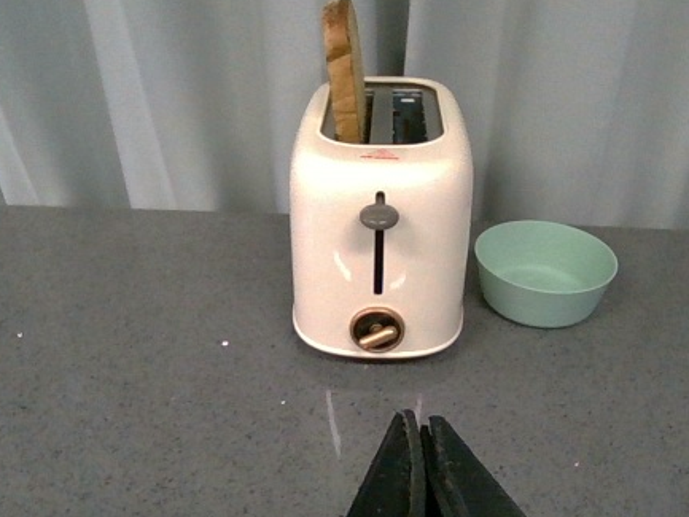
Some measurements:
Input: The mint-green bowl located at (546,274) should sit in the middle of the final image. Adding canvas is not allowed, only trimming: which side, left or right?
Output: left
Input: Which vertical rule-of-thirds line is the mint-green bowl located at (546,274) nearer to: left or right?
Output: right
